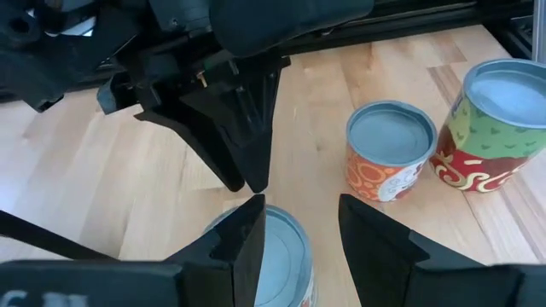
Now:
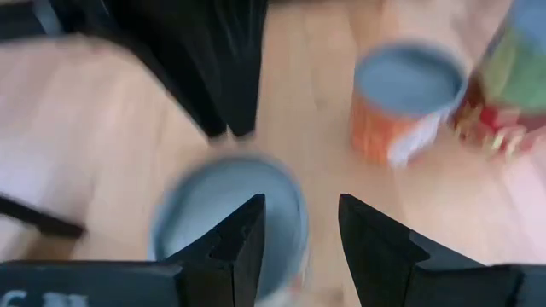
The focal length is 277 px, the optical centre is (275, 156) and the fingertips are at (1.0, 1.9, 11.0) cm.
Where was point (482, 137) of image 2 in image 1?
[456, 179]
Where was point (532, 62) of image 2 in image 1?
[483, 125]
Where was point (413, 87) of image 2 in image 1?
[395, 138]
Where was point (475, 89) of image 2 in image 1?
[445, 141]
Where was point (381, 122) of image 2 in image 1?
[371, 168]
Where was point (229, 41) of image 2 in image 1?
[250, 123]
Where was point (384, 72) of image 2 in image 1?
[371, 125]
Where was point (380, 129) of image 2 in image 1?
[370, 174]
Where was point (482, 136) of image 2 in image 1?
[456, 179]
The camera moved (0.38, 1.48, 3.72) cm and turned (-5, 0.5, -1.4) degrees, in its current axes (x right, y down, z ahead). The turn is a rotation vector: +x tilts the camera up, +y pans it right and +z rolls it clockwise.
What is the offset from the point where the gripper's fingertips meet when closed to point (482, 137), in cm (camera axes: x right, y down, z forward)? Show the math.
Match in image 1: (456, 179)
Lens distortion: small
Corrected for the turn = (456, 179) rotated by (5, -0.5, 1.4) degrees = (452, 159)
Disparity in x = 452 - 482 = -30 px
Pixels from centre = 452 - 275 = 177 px
Depth = (focal length * move right - pixels from centre * move ahead) / disparity = (277 * 0.38 - 177 * 3.72) / (-30) = (105.26 - 658.44) / (-30) = -553.18 / (-30) = 18.4 cm
Right of the camera ≈ 13.9 cm
Down from the camera ≈ -1.3 cm
Offset = (right, down, depth) - fingertips = (13.9, -1.3, 18.4) - (1.0, 1.9, 11.0) = (12.9, -3.2, 7.4) cm
Between the fingers? no
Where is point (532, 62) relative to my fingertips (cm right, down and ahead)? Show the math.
Match in image 1: (483, 125)
Lens distortion: small
Corrected for the turn = (483, 125) rotated by (5, -0.5, 1.4) degrees = (483, 106)
Disparity in x = 483 - 532 = -49 px
Pixels from centre = 483 - 275 = 208 px
Depth = (focal length * move right - pixels from centre * move ahead) / disparity = (277 * 0.38 - 208 * 3.72) / (-49) = (105.26 - 773.76) / (-49) = -668.5 / (-49) = 13.6 cm
Right of the camera ≈ 12.8 cm
Down from the camera ≈ -4.7 cm
Offset = (right, down, depth) - fingertips = (12.8, -4.7, 13.6) - (1.0, 1.9, 11.0) = (11.8, -6.6, 2.6) cm
Between the fingers? no
